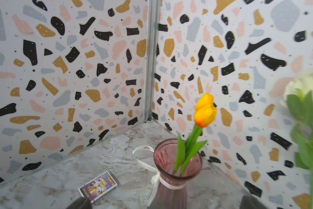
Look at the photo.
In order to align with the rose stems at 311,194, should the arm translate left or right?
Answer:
Going by the photo, right.
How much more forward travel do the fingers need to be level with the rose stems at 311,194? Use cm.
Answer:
18.7 centimeters or so.
